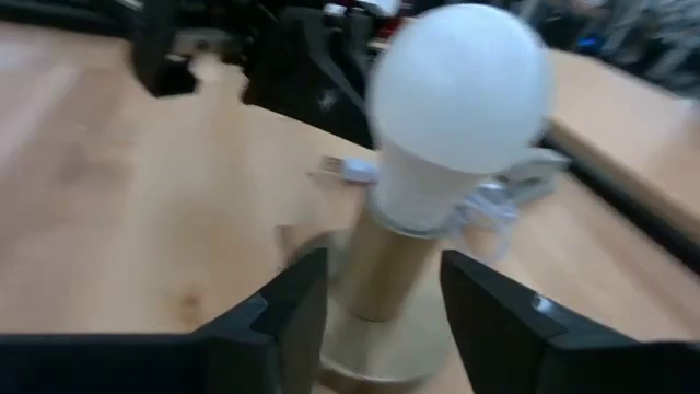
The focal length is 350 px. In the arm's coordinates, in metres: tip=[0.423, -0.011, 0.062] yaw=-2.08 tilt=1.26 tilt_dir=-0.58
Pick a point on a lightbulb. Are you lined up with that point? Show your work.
Lightbulb: pixel (459, 89)
Where the gripper would land, going straight down: (333, 372)
Offset right in the picture ≈ 0.011 m
Offset up in the picture ≈ 0.022 m
Picture right, in the arm's axes = (cos(yaw), sin(yaw)) = (cos(-2.08), sin(-2.08)) = (-0.487, -0.873)
Picture up, in the arm's axes = (-sin(yaw), cos(yaw)) = (0.873, -0.487)
Move = offset right × picture right + offset up × picture up = 0.011 × (-0.487, -0.873) + 0.022 × (0.873, -0.487) = (0.014, -0.020) m
Target = tip + move = (0.423, -0.011) + (0.014, -0.020) = (0.437, -0.031) m
Length of the move = √(0.014² + (-0.020)²) = 0.024 m
Lined up (within 0.02 m)? 0.024 ≥ 0.02, so no
